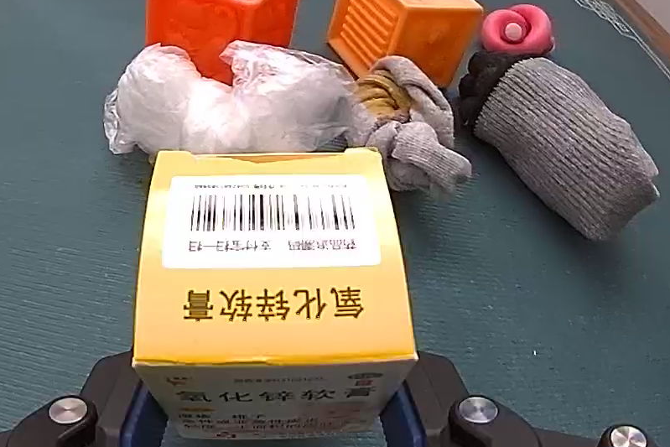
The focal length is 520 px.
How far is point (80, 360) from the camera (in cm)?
14.3
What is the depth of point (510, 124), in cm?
22.2
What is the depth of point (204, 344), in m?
0.076
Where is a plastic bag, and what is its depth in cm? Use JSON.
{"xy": [291, 100], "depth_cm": 16.3}
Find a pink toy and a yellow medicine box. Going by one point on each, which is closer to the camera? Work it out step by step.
Pink toy: at (519, 32), depth ~ 30.0 cm
Yellow medicine box: at (272, 304), depth ~ 8.0 cm
Compare the depths: 8.0 < 30.0
Closer: yellow medicine box
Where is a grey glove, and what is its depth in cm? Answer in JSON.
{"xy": [402, 115], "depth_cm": 20.3}
